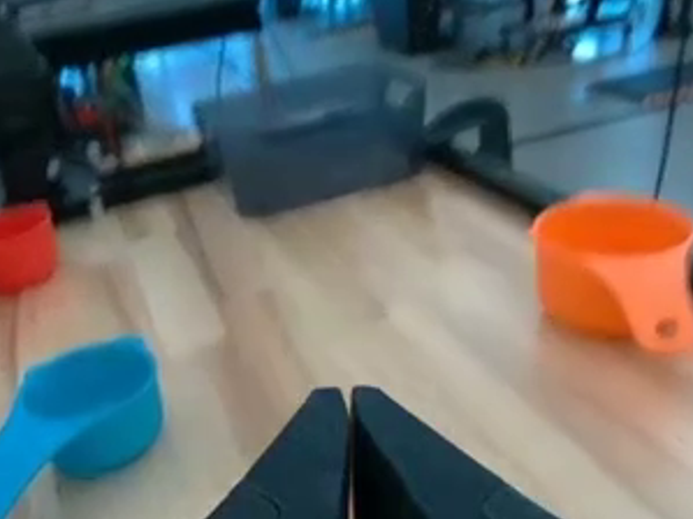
> Starting your eye at the orange cup at (615,239) in the image and moving it to the light blue cup at (84,422), does your gaze move right or left?
Left
> Does nudging the light blue cup at (84,422) on its right side, as the camera sees it, move it closer or farther, relative to the orange cup at (615,239)?
Farther
